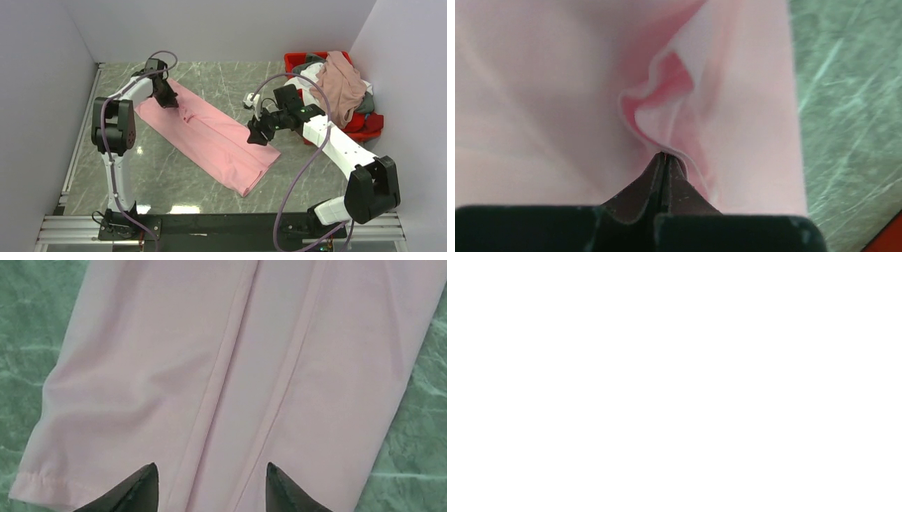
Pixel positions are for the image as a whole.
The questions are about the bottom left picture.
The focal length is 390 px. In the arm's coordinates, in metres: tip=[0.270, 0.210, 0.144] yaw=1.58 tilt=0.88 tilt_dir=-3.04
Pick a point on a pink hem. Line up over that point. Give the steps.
Pink hem: pixel (225, 488)
Spot straight below the gripper: (240, 452)
Gap right in the picture ~ -0.011 m
Gap up in the picture ~ -0.027 m
Picture right, in the arm's axes = (cos(yaw), sin(yaw)) = (cos(1.58), sin(1.58)) = (-0.009, 1.000)
Picture up, in the arm's axes = (-sin(yaw), cos(yaw)) = (-1.000, -0.009)
Move = gap right * picture right + gap up * picture up = -0.011 * (-0.009, 1.000) + (-0.027) * (-1.000, -0.009) = (0.027, -0.011) m
New position = tip + move = (0.270, 0.210) + (0.027, -0.011) = (0.297, 0.199) m
Length of the move = sqrt(0.027**2 + (-0.011)**2) = 0.029 m
Lined up to begin with (within 0.02 m)? 0.029 >= 0.02, so no
